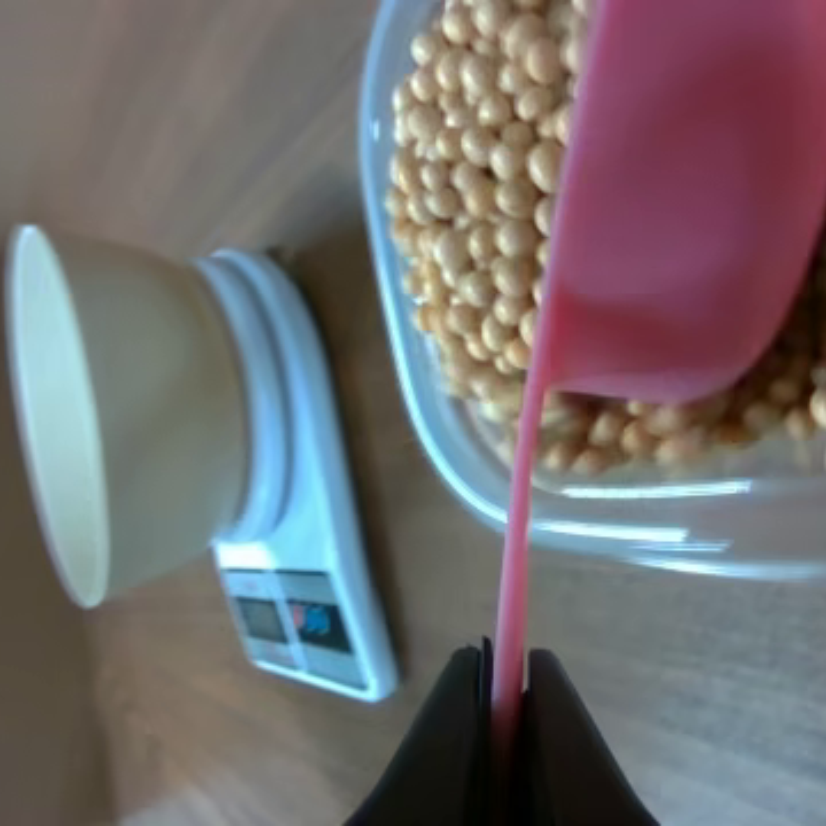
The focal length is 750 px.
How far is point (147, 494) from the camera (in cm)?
28.0
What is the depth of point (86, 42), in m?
0.589
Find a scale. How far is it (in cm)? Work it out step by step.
Position in the image: (292, 551)
Opposite edges: (223, 250), (322, 687)
Apparent span = sqrt((322 - 223)**2 + (687 - 250)**2) = 448 px
Real span ~ 21.2 cm
Distance = focal length * real span / apparent span = 750 * 21.2 / 448 = 35.5 cm
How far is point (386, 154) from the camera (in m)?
0.154
